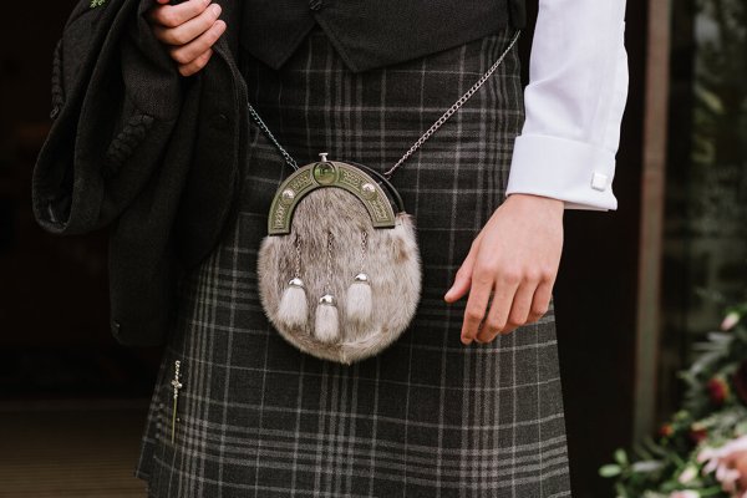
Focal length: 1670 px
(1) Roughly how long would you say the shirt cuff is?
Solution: Approximately 0.12 meters
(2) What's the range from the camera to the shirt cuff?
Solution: Approximately 1.86 meters
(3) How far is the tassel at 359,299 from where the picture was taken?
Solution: Approximately 1.93 meters
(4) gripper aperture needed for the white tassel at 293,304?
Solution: Approximately 0.03 meters
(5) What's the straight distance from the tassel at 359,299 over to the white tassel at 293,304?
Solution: Approximately 0.08 meters
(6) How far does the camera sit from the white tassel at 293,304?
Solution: Approximately 1.94 meters
